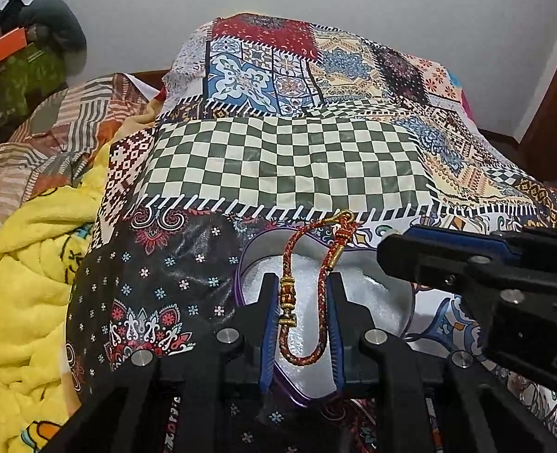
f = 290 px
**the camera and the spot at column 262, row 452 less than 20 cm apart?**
Yes.

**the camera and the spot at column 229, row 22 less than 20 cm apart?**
No.

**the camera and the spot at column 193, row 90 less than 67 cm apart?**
Yes.

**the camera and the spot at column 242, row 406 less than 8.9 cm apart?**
No.

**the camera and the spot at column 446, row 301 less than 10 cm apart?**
No.

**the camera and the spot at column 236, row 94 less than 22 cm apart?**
No.

